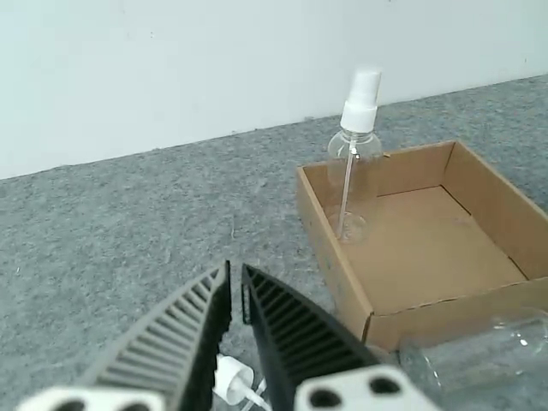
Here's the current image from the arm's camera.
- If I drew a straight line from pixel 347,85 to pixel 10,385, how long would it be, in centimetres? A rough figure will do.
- 44 cm or so.
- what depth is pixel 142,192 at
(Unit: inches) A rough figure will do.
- The depth is 15 in.
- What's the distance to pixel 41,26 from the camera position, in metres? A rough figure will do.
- Approximately 0.36 m.
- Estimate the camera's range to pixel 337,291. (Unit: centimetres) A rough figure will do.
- Its depth is about 27 cm.
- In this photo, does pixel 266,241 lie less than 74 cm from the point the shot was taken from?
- Yep
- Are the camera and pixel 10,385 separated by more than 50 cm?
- Nope
